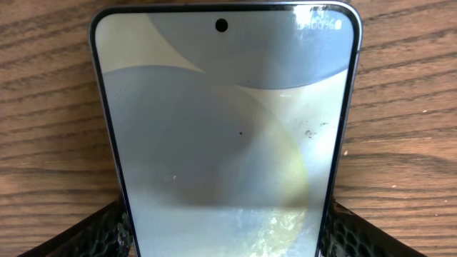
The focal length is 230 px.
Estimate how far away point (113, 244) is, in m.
0.082
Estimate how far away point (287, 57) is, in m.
0.066
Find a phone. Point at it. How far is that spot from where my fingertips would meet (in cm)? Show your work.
Where the fingertips would meet: pixel (226, 211), depth ≈ 9.5 cm
Phone: pixel (226, 75), depth ≈ 6.9 cm
Forward = object depth - fingertip depth = 6.9 - 9.5 = -2.6 cm
Right of the fingertips ≈ 0.0 cm
Down from the fingertips ≈ -5.0 cm
Straight-line distance = √(forward² + right² + down²) = √((-2.6)² + 0.0² + (-5.0)²) = 5.6 cm
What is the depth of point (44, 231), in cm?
10.4
